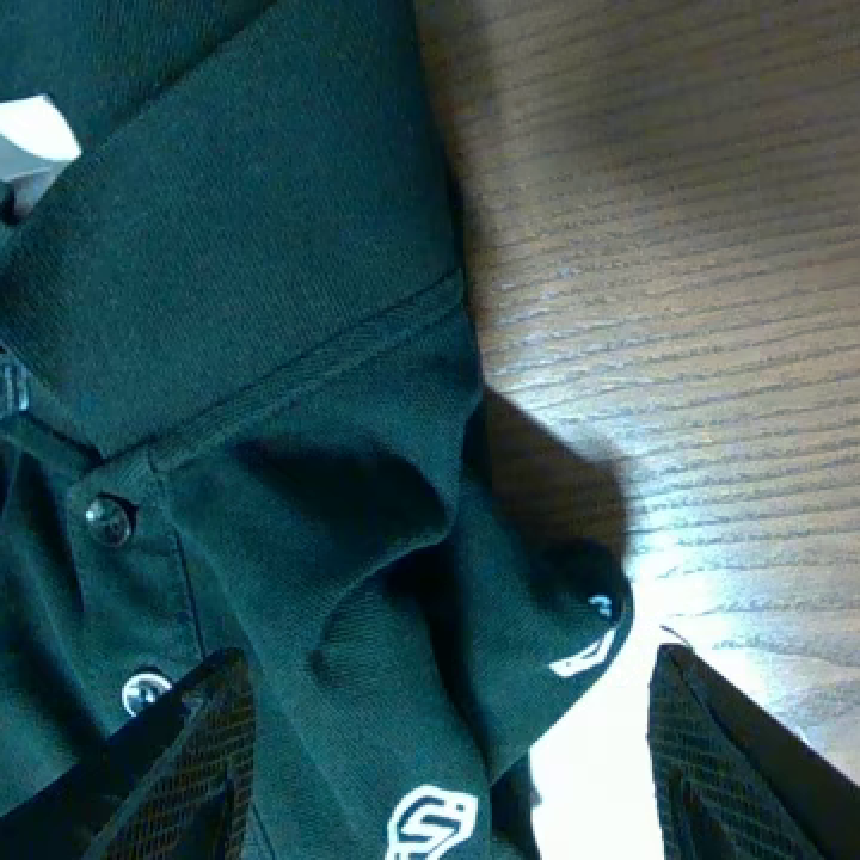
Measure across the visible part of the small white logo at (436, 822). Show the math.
Physical size ≈ 1.9 cm
Endpoints: (390, 822), (474, 822)
Apparent size = 474 - 390 = 84 px
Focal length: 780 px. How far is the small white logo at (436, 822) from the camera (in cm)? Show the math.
Depth = focal length · physical size / apparent size = 780 · 1.9 / 84 = 17.6 cm
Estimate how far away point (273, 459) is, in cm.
16.7
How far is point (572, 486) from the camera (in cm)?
19.6
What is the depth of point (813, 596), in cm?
19.0
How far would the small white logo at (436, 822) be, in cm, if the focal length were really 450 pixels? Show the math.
Depth = focal length · physical size / apparent size = 450 · 1.9 / 84 = 10.2 cm
